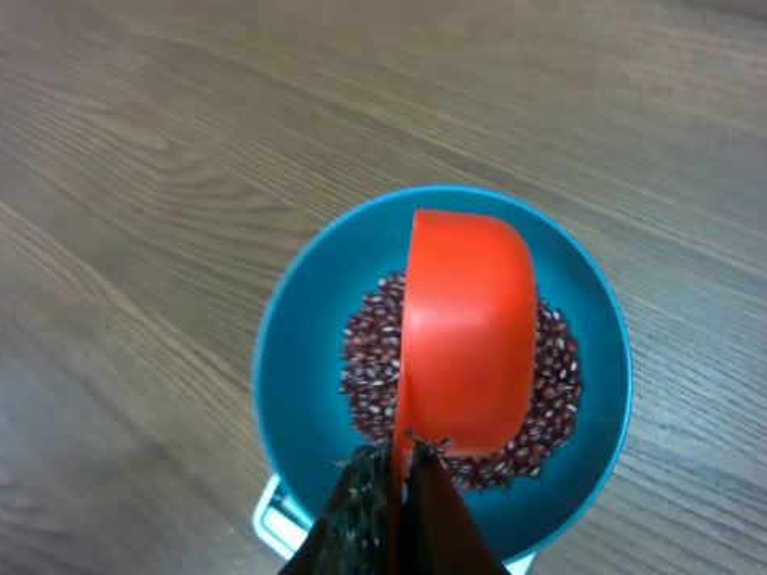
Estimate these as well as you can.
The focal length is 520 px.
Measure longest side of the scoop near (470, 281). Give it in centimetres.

I'd guess 5.8 cm.

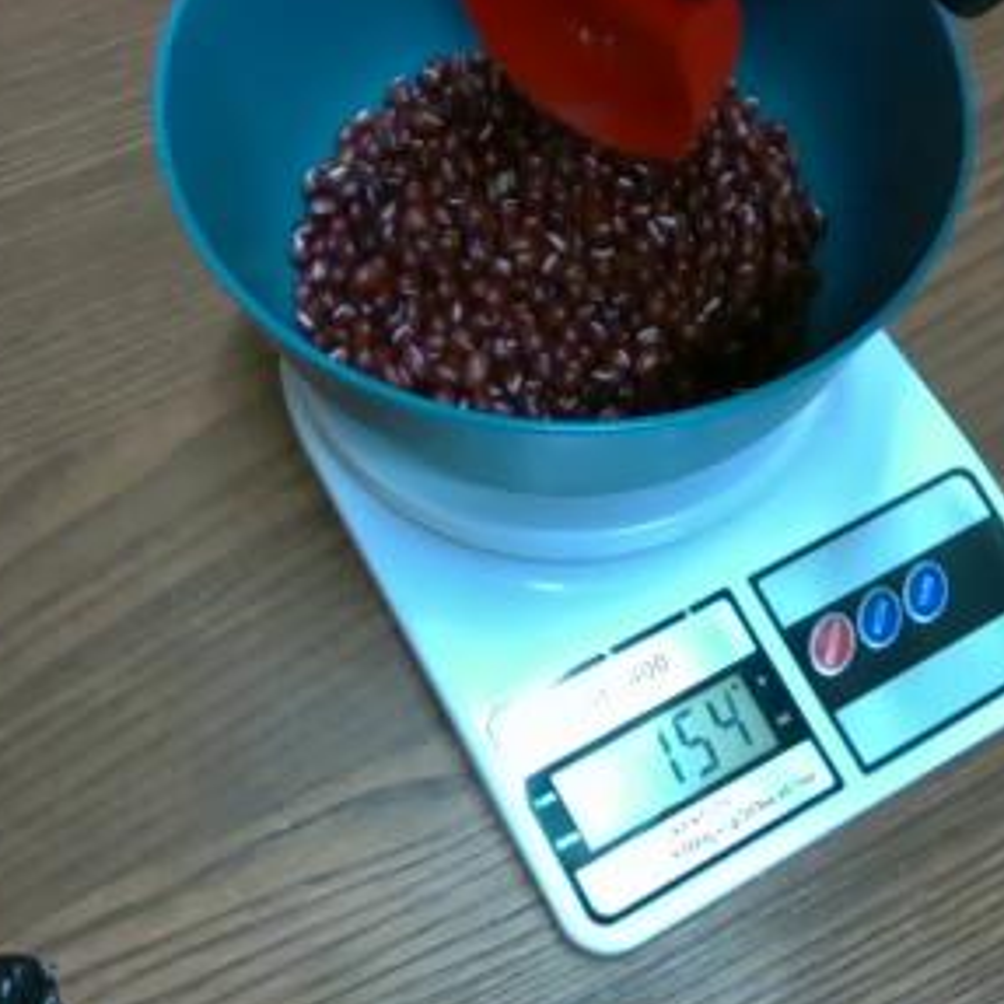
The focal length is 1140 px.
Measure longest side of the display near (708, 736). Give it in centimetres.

I'd guess 5.1 cm.

